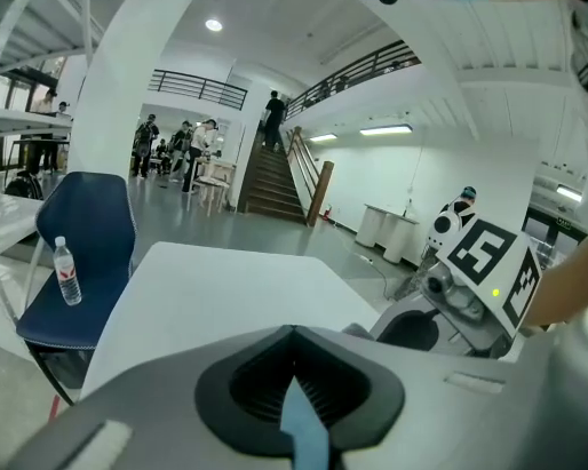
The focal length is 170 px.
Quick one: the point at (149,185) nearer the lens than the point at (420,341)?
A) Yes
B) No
B
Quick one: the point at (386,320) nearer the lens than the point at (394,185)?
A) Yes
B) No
A
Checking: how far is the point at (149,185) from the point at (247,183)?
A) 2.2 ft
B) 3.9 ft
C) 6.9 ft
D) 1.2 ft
C
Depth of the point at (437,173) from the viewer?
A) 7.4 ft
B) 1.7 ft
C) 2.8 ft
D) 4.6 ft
A
